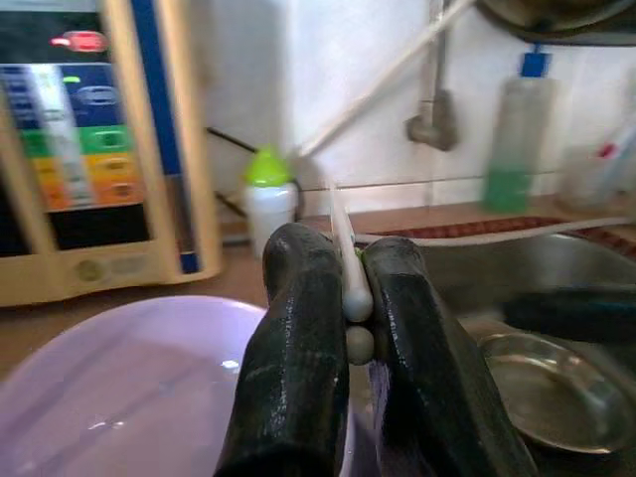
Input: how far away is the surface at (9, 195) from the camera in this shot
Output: About 27.9 cm.
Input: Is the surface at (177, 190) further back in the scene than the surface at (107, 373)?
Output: yes
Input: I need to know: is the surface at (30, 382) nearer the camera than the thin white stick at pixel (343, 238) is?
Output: no
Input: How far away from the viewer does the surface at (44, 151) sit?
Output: About 27.3 cm from the camera.
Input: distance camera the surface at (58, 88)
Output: That's 26.0 cm.
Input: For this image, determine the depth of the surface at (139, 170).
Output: Estimated at 29.4 cm.
